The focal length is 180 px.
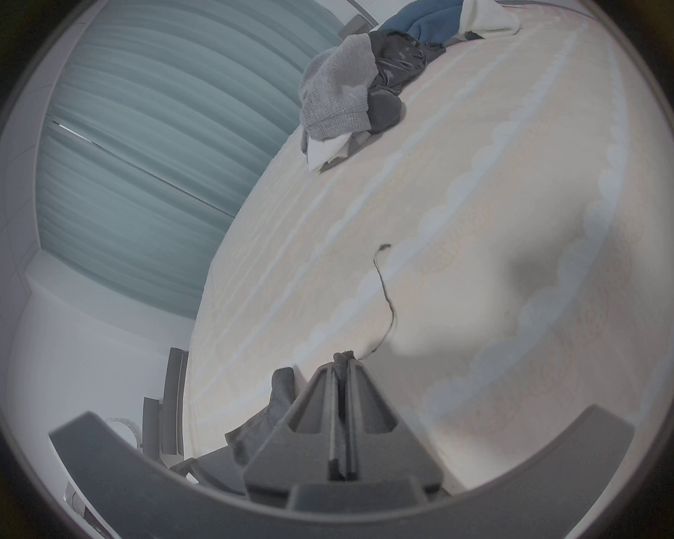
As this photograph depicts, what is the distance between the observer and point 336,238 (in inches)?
6.64

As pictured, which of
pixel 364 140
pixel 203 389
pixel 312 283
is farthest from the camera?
pixel 203 389

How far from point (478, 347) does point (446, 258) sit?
4.8cm

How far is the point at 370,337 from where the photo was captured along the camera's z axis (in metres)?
0.11

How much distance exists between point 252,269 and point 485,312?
1.114 ft

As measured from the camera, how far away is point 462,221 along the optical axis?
0.295ft

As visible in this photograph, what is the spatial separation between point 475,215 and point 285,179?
435 millimetres

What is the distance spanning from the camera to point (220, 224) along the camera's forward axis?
4.473ft

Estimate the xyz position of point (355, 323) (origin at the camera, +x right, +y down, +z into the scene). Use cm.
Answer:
(1.2, 3.6, 11.9)

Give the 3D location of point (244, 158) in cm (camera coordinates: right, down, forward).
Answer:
(-66.6, -80.4, 110.6)

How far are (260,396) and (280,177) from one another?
0.52 metres

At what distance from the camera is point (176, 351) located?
5.215ft

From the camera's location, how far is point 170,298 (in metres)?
1.68

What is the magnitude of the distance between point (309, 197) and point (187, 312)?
258.1cm

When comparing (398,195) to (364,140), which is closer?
(398,195)

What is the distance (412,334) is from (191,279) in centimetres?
220.5

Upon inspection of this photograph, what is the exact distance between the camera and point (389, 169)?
0.495ft

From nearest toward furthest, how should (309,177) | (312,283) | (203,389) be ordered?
(312,283), (309,177), (203,389)

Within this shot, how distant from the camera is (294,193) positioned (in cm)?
30.9

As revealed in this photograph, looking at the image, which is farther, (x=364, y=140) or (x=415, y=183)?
(x=364, y=140)

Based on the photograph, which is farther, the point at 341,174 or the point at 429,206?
the point at 341,174

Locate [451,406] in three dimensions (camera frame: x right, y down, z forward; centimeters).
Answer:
(5.3, 6.3, 6.3)

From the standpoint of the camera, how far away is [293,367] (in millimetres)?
144
